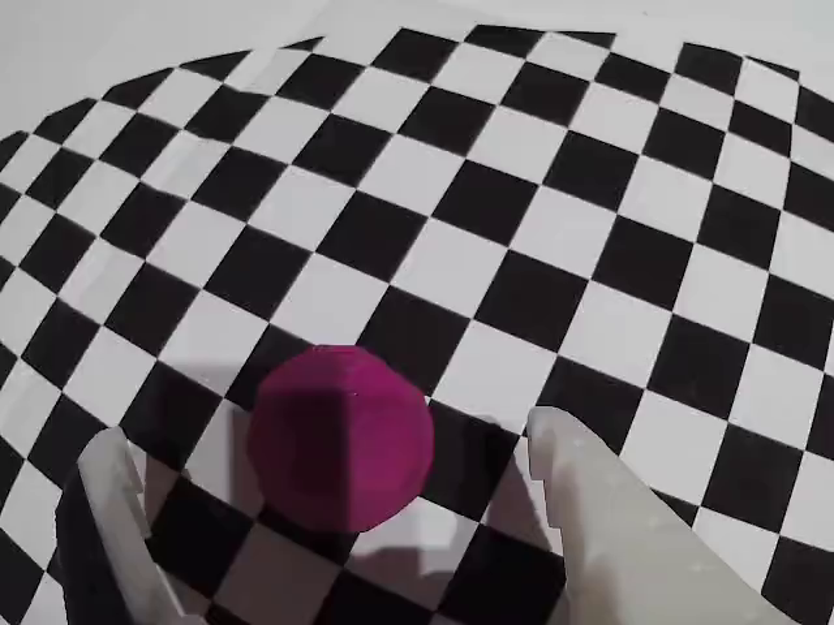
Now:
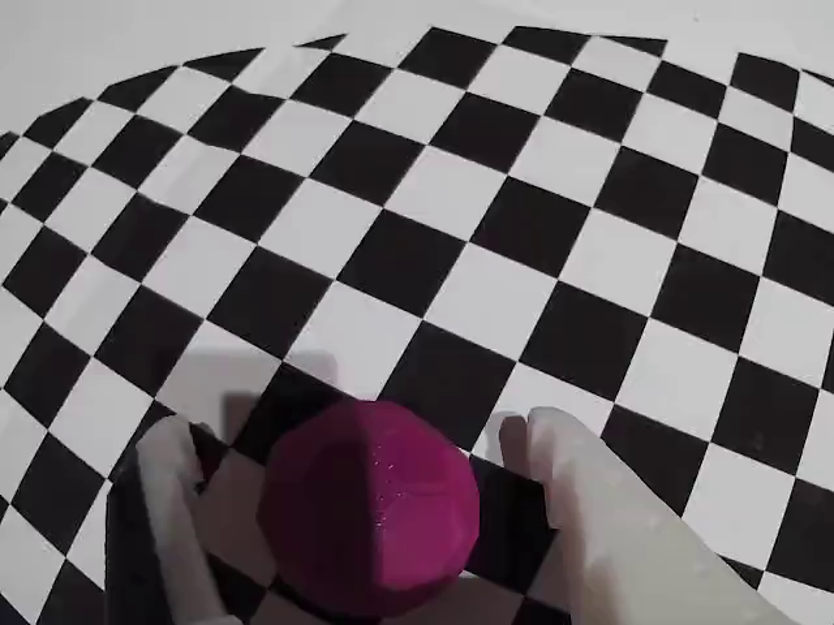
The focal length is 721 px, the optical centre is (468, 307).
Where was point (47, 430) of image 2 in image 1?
[61, 391]
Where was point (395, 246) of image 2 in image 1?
[367, 223]
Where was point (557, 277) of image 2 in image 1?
[507, 246]
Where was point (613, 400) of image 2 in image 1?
[556, 351]
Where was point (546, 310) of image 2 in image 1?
[498, 275]
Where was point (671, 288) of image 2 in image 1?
[611, 254]
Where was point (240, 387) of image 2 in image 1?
[232, 346]
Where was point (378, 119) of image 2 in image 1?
[352, 111]
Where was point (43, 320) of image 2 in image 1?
[57, 296]
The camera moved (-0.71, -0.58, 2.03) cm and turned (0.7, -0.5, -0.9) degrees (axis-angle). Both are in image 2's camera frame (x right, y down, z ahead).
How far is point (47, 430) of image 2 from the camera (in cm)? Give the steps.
Same point in image 1: (61, 391)
Lens distortion: too large to triangulate
Depth by eye ~ 12.6 cm
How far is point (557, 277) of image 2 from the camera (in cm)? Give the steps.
Same point in image 1: (507, 246)
Lens distortion: small
Corrected for the turn = (507, 246) rotated by (-0.7, 0.5, 0.9) degrees = (514, 256)
Disparity in x = 514 - 557 = -43 px
Pixels from centre = 514 - 468 = 46 px
Depth = (focal length * move right - pixels from centre * move ahead) / disparity = (721 * (-0.71) - 46 * 2.03) / (-43) = (-511.91 - 93.38) / (-43) = -605.29 / (-43) = 14.1 cm
